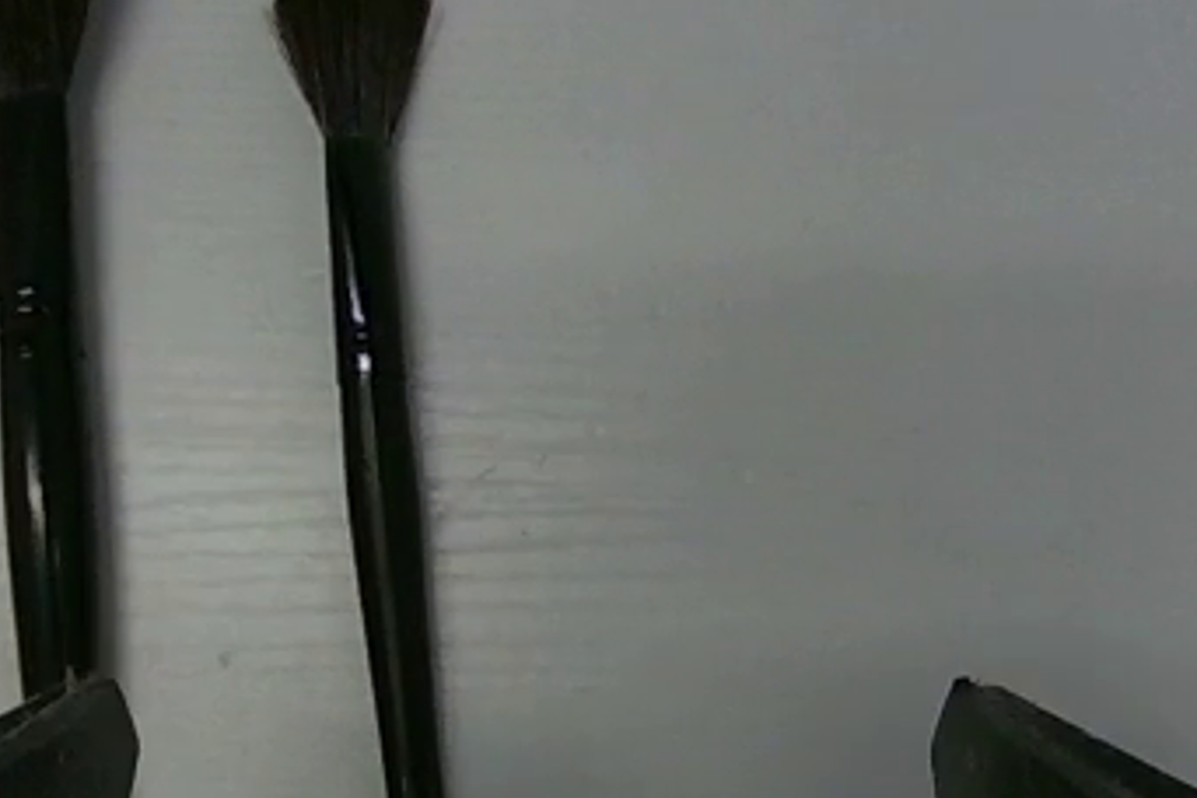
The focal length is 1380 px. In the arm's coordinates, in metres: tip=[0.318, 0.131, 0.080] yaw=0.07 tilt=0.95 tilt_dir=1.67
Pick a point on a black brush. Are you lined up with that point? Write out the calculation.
Black brush: pixel (351, 19)
Spot straight below the gripper: (555, 692)
Gap right in the image ≈ -0.032 m
Gap up in the image ≈ 0.112 m
Image right, in the arm's axes = (cos(yaw), sin(yaw)) = (cos(0.07), sin(0.07)) = (0.998, 0.070)
Image up, in the arm's axes = (-sin(yaw), cos(yaw)) = (-0.070, 0.998)
Move = gap right × image right + gap up × image up = -0.032 × (0.998, 0.070) + 0.112 × (-0.070, 0.998) = (-0.040, 0.110) m
New position = tip + move = (0.318, 0.131) + (-0.040, 0.110) = (0.278, 0.241) m
Length of the move = √((-0.040)² + 0.110²) = 0.117 m
Lined up (within 0.02 m)? 0.117 ≥ 0.02, so no
